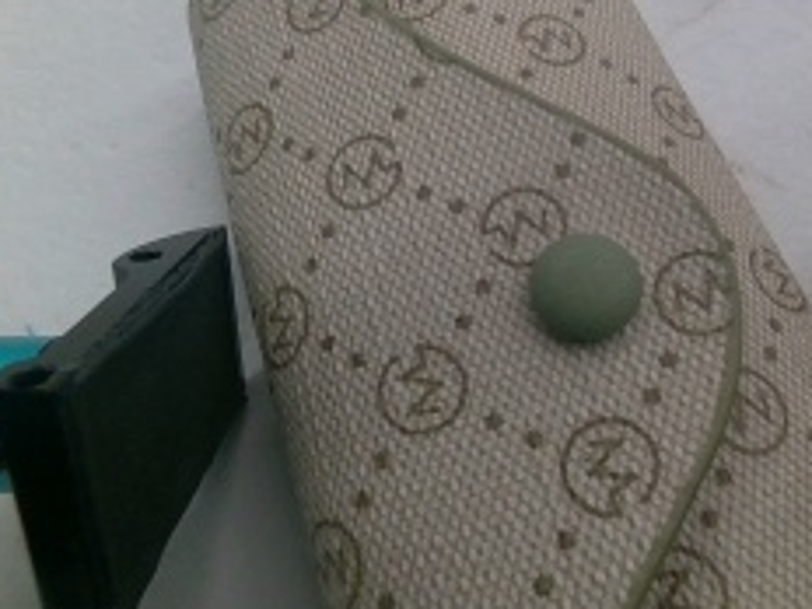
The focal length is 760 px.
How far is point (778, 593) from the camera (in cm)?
6.4
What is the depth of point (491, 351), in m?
0.07
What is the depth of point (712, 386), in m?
0.07
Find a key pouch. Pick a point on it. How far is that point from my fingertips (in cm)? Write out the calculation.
Where the fingertips would meet: at (534, 312), depth ~ 11.4 cm
Key pouch: at (551, 313), depth ~ 6.8 cm
Ahead = object depth - fingertip depth = 6.8 - 11.4 = -4.6 cm
Right of the fingertips ~ -0.2 cm
Down from the fingertips ~ -0.3 cm
Distance = sqrt(ahead**2 + right**2 + down**2) = sqrt((-4.6)**2 + (-0.2)**2 + (-0.3)**2) = 4.6 cm
